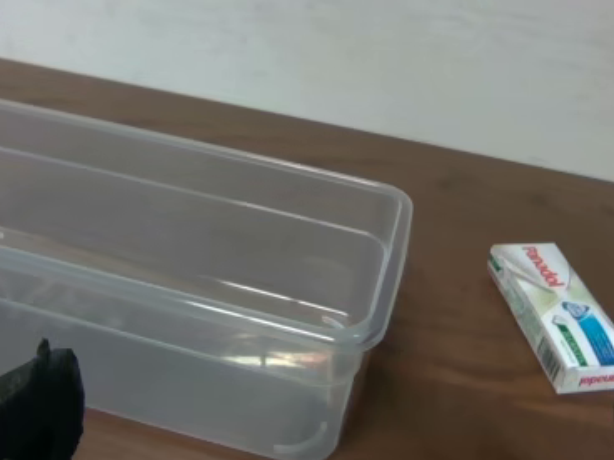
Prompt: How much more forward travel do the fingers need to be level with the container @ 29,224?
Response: It's 262 millimeters.

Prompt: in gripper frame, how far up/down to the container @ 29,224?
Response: It's 101 millimeters down in the gripper's frame.

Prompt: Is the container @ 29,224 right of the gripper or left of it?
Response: Going by the photo, left.

